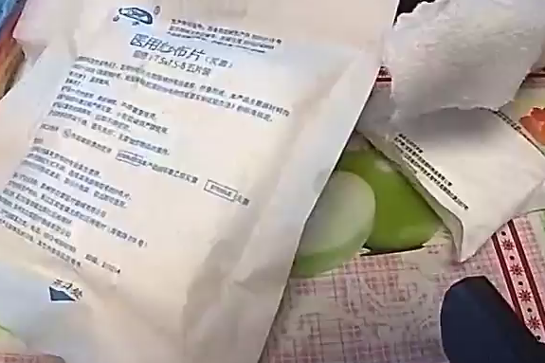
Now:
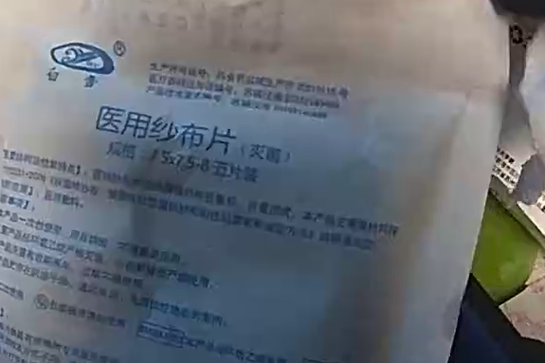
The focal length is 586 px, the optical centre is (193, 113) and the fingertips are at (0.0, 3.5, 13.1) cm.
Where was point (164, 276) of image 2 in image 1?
[143, 125]
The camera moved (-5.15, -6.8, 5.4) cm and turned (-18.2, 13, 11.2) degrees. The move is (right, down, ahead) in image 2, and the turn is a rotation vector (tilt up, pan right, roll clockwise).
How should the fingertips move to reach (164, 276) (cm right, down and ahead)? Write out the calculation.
Match in image 1: (143, 125)
Lens distortion: small
Corrected for the turn = (143, 125) rotated by (18.2, -13, -11.2) degrees = (-17, -45)
Parallax in y = -45 - 276 = -321 px
Pixels from centre = -45 - 113 = -158 px
Depth = (focal length * move down - pixels from centre * move ahead) / parallax = (586 * (-6.8) - (-158) * 5.4) / (-321) = (-3984.8 - (-853.2)) / (-321) = -3131.6 / (-321) = 9.8 cm
Right of the camera = (x - centre x) * depth / focal length = (164 - 193) * 9.8 / 586 = -0.5 cm
Down from the camera = (y - centre y) * depth / focal length = (276 - 113) * 9.8 / 586 = 2.7 cm
From the fingertips = (right, down, depth) - fingertips = (-0.5, 2.7, 9.8) - (0.0, 3.5, 13.1) = (-0.5, -0.8, -3.3) cm
Between the fingers? maybe
